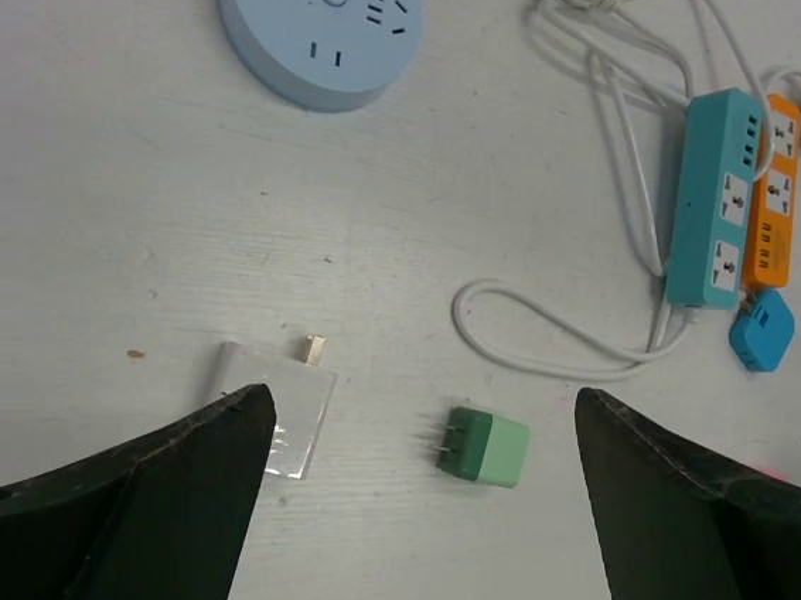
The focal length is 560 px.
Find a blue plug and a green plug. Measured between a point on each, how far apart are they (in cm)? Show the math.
Blue plug: pixel (762, 331), depth ≈ 47.4 cm
Green plug: pixel (486, 446), depth ≈ 32.6 cm
Offset across the image ≈ 25.9 cm
Depth offset = 47.4 - 32.6 = 14.8 cm
Distance = √(offset across the image² + depth offset²) = √(25.9² + 14.8²) = 29.8 cm
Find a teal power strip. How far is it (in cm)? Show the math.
Location: (725, 119)
Edges: (700, 306), (728, 91)
Span in the image = √((728 - 700)² + (306 - 91)²) = 217 px
Actual span ≈ 15.4 cm
Distance from the camera = focal length × actual span / span in the image = 560 × 15.4 / 217 = 39.7 cm
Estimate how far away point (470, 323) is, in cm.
35.0
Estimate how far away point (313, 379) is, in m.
0.283
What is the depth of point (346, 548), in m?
0.313
